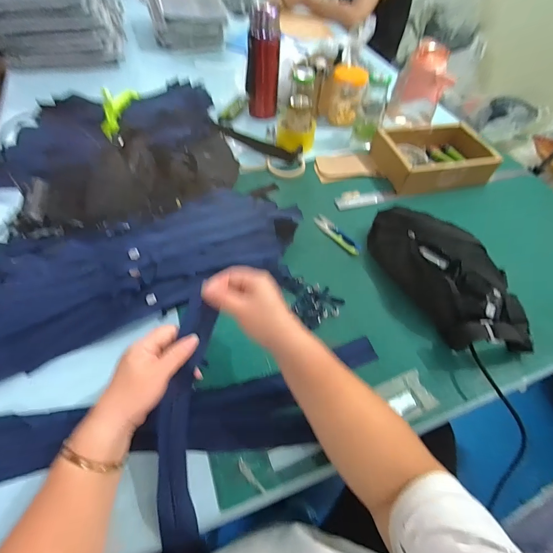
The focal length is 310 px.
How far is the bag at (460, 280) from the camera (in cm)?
52.9
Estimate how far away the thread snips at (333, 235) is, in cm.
61.2
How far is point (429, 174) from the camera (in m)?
0.706
